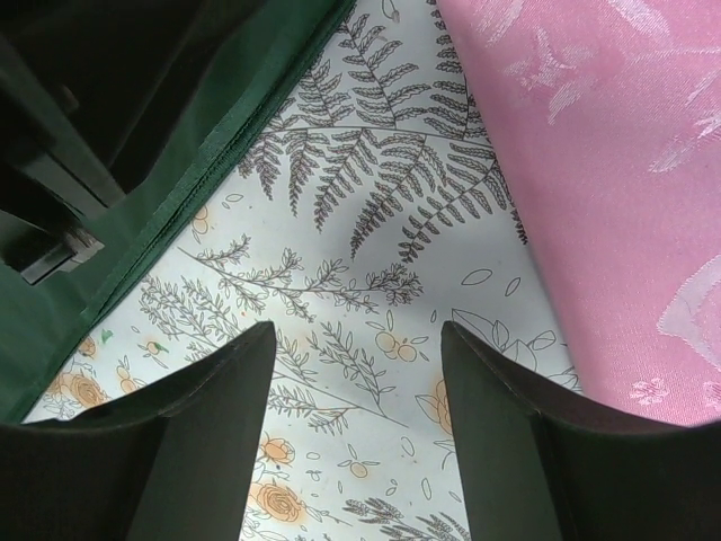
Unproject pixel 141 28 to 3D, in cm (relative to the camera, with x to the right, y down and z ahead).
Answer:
(-4.5, -5.1, 9.0)

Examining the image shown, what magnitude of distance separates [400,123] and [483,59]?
0.036 metres

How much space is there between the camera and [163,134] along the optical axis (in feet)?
0.379

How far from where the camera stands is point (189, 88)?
0.118 m

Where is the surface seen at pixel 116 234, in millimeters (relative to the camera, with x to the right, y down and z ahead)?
(-126, -21, 227)

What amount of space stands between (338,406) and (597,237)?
136 millimetres

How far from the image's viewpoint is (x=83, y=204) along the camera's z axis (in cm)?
9.8

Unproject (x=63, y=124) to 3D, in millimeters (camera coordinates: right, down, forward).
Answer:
(-48, -24, 71)

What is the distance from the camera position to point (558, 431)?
0.062m

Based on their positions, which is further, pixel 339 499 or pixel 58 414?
pixel 58 414

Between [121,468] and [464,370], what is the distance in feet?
0.273

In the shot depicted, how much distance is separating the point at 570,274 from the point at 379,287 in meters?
0.073

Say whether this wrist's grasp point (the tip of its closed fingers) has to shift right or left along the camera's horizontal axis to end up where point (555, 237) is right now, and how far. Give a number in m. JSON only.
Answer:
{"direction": "right", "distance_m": 0.066}

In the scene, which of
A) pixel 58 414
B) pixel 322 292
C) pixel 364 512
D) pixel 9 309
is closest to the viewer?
pixel 322 292

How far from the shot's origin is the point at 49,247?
9.6 centimetres

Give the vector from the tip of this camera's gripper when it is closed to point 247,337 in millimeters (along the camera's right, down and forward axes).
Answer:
(-31, -1, -22)

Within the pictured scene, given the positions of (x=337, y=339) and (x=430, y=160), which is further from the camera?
(x=337, y=339)

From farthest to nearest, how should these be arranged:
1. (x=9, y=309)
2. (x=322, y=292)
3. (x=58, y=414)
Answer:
(x=58, y=414) > (x=9, y=309) > (x=322, y=292)

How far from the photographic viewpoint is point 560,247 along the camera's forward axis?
0.147 metres

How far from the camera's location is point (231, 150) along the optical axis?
187 millimetres

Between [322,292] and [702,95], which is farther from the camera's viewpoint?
[322,292]

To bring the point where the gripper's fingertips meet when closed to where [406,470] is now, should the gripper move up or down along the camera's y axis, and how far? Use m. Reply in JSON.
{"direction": "down", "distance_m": 0.075}

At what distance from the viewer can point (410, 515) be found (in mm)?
221

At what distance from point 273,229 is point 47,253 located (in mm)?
104

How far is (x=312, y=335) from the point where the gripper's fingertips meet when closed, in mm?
60

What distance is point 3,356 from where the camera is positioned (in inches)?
12.02

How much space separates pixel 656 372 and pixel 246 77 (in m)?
0.186
